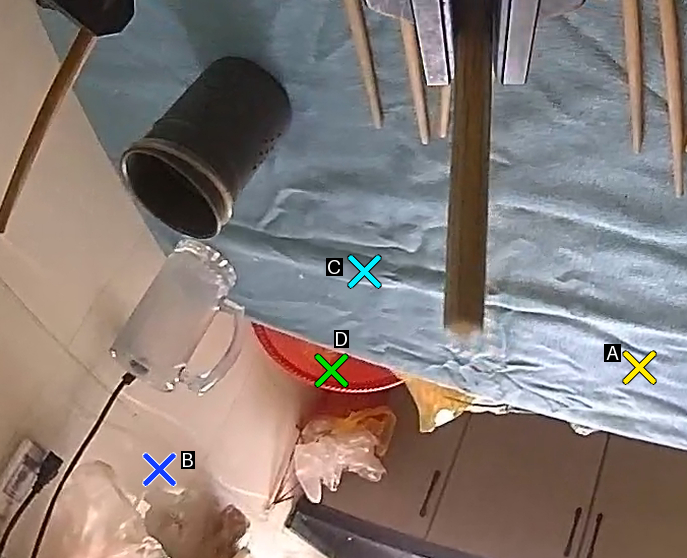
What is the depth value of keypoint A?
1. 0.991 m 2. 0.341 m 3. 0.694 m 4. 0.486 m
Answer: 4. 0.486 m
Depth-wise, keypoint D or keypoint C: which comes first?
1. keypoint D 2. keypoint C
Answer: 2. keypoint C
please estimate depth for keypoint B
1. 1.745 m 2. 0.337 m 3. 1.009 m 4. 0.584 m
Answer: 3. 1.009 m
